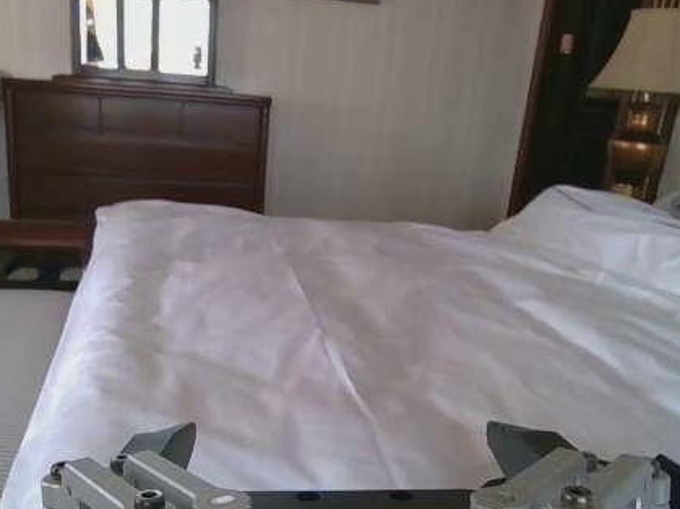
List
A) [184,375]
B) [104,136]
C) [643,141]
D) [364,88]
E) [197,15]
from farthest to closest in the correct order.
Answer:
[364,88] → [197,15] → [104,136] → [643,141] → [184,375]

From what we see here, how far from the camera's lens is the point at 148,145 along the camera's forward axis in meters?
2.864

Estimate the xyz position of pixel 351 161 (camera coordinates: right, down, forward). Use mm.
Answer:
(59, -518, 3630)

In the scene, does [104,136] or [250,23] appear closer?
[104,136]

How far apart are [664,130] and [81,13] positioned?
2.668m

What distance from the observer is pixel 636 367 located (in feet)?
2.768

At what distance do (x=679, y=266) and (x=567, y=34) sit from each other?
8.833 ft

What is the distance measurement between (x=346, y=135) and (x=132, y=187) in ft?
4.115

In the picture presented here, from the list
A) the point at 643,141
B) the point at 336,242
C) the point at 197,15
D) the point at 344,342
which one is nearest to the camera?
the point at 344,342

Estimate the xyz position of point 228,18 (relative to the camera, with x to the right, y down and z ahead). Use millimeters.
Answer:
(-571, -1193, 3273)

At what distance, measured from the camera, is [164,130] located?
9.420 feet

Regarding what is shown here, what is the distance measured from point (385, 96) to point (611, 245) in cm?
235.8

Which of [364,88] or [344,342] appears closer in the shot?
[344,342]

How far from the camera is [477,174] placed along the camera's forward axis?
12.593ft

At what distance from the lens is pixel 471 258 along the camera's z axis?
1400 mm

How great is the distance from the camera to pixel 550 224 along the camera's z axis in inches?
63.95

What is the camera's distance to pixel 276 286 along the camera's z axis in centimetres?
100.4

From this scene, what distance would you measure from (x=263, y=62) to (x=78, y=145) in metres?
1.085

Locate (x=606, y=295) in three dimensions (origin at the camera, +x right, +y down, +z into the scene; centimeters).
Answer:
(47.6, 7.6, 116.7)

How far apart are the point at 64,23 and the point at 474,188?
2.384 m

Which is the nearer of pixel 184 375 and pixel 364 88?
pixel 184 375

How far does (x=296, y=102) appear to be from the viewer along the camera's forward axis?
346.8 centimetres

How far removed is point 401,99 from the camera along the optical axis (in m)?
3.614
